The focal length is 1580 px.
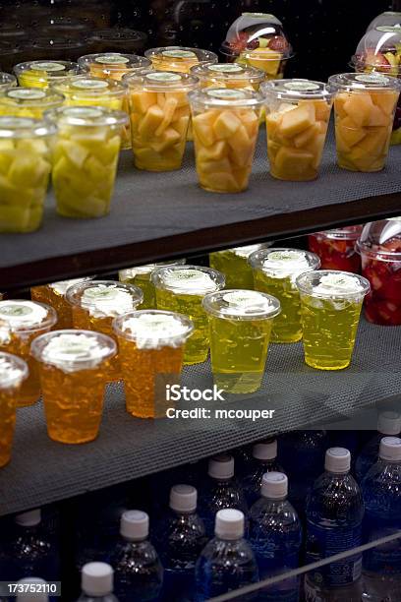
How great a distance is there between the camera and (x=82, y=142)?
2.51 meters

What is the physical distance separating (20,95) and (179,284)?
671 millimetres

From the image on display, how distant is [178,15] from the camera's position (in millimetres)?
3632

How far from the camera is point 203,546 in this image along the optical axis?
10.1 ft

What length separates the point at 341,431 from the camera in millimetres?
3658

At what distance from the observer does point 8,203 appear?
240 cm

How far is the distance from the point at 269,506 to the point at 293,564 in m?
0.15

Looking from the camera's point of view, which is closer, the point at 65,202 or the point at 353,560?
the point at 65,202

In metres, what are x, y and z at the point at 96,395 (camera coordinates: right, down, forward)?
(-0.18, 0.16, 2.72)

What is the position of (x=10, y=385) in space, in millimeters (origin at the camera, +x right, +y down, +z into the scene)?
(-305, 135, 2526)

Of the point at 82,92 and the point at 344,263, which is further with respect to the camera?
the point at 344,263

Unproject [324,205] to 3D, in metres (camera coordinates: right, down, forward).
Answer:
(0.22, -0.17, 2.81)

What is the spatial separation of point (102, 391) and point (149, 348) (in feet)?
0.43

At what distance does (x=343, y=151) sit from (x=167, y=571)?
0.90 metres

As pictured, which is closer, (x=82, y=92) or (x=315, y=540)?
(x=82, y=92)

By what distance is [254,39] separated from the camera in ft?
11.5

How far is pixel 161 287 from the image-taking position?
3167 mm

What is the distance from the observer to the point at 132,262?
2.48 m

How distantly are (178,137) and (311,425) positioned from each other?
61cm

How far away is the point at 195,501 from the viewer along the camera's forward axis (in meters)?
2.99

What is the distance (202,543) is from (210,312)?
1.50ft
